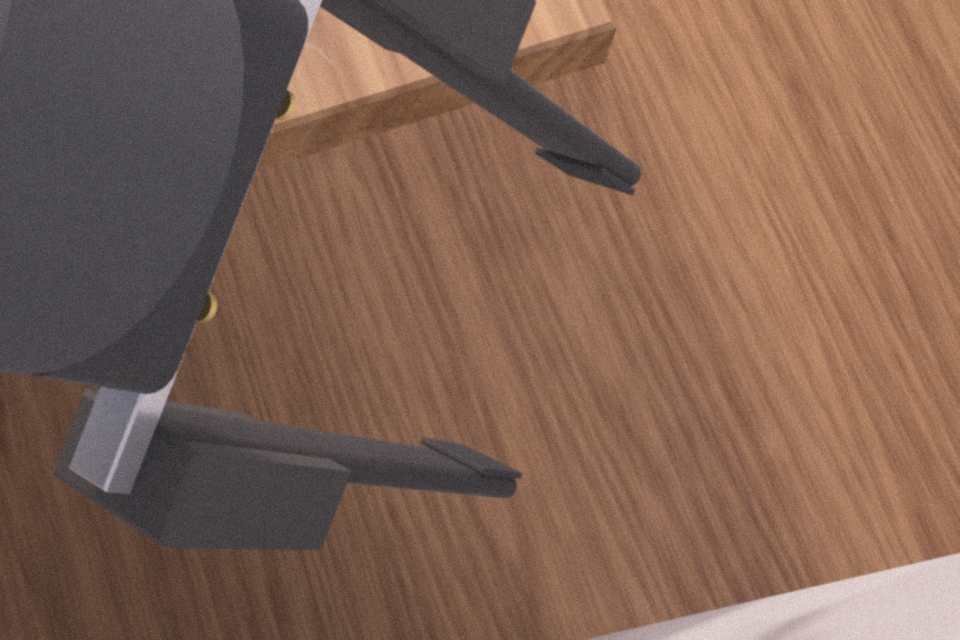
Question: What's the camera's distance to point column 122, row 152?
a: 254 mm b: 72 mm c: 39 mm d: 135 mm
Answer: d

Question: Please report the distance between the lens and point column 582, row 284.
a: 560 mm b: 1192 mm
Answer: b

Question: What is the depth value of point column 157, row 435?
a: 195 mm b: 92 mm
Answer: a

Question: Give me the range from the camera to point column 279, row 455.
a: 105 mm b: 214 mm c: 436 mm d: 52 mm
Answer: b

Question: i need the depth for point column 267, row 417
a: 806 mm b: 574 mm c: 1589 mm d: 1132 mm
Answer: d

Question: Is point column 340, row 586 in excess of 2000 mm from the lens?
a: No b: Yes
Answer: a

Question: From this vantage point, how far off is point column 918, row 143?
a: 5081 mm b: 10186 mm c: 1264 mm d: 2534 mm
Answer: c

